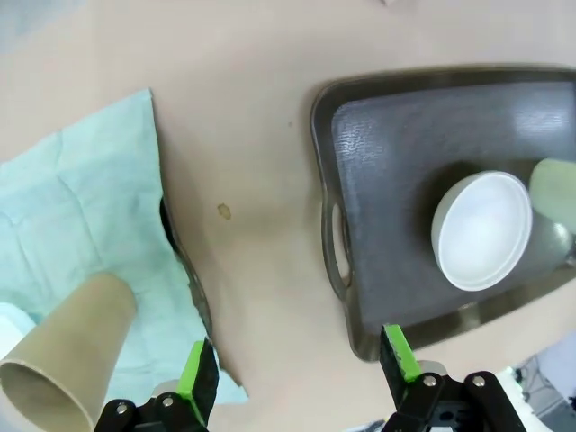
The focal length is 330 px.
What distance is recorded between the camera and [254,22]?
0.780 feet

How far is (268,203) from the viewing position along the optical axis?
0.973 feet

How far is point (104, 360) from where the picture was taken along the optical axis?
21.4 centimetres

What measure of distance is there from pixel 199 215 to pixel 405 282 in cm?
23.3

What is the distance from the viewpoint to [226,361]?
356mm

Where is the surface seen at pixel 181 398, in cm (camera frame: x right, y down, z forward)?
(-3.2, 5.5, 8.9)

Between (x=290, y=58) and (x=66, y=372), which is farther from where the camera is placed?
(x=290, y=58)

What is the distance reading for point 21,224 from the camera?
9.85 inches

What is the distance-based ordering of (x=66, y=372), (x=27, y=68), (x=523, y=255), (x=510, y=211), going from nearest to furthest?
(x=66, y=372), (x=27, y=68), (x=510, y=211), (x=523, y=255)

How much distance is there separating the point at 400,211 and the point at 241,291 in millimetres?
181

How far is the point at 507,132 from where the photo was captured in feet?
1.00

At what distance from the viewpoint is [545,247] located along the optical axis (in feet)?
1.22

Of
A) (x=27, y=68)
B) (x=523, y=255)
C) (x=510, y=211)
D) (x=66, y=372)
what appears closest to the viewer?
(x=66, y=372)

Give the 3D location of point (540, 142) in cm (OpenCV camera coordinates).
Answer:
(32.5, -10.2, 31.5)

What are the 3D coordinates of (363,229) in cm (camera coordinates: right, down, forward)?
(7.8, 0.7, 31.7)

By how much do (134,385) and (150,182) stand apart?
9.82 inches

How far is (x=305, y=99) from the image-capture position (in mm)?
267

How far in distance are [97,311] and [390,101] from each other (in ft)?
1.05

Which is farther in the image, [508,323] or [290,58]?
[508,323]

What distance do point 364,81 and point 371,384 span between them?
38.7 centimetres

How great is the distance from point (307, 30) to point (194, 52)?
97mm

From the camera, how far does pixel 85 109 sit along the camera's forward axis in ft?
0.78

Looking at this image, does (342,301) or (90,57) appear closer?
(90,57)
